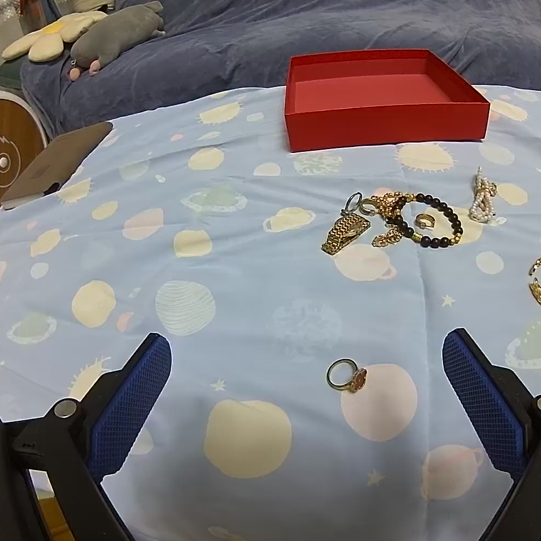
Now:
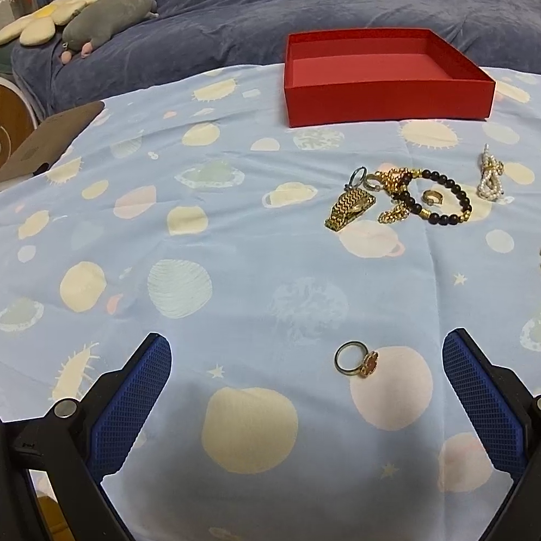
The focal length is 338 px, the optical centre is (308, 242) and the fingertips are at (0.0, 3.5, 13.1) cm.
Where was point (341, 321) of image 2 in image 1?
[335, 340]
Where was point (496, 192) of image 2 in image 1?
[487, 214]
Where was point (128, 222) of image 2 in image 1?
[137, 244]
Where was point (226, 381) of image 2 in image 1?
[228, 394]
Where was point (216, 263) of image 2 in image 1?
[220, 284]
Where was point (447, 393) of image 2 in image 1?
[434, 405]
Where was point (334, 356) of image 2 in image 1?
[326, 373]
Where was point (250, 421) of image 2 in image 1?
[249, 431]
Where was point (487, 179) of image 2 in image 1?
[479, 201]
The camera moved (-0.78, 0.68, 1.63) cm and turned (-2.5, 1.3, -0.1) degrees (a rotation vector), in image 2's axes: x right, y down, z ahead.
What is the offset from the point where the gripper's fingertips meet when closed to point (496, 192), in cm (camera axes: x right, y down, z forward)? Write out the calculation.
Same point in image 1: (487, 214)
Lens distortion: too large to triangulate
Depth by eye ≈ 26.0 cm
Right of the camera ≈ 16.3 cm
Down from the camera ≈ -4.3 cm
From the fingertips = (right, down, depth) - fingertips = (16.3, -4.3, 26.0) - (0.0, 3.5, 13.1) = (16.3, -7.8, 12.9) cm
If I closed now, would that point be between the fingertips? no
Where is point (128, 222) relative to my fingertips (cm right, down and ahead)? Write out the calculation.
Same point in image 1: (137, 244)
Lens distortion: too large to triangulate
Depth by eye ≈ 27.6 cm
Right of the camera ≈ -16.4 cm
Down from the camera ≈ -1.8 cm
From the fingertips = (right, down, depth) - fingertips = (-16.4, -1.8, 27.6) - (0.0, 3.5, 13.1) = (-16.4, -5.3, 14.5) cm
If I closed now, would that point be between the fingertips? no
